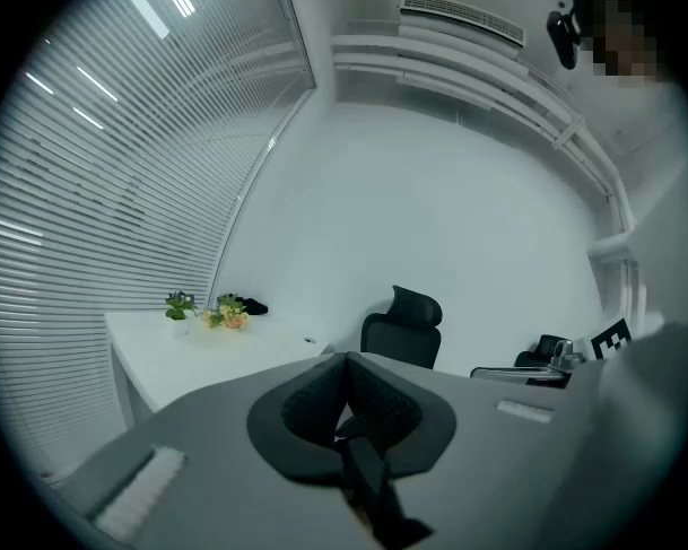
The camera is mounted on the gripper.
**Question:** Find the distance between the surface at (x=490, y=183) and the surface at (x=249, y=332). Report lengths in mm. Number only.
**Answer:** 1766

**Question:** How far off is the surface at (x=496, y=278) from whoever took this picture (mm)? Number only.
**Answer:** 853

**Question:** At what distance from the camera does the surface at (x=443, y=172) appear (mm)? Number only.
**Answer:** 962

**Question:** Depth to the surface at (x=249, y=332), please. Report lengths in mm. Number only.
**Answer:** 690

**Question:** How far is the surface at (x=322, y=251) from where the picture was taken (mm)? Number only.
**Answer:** 1009

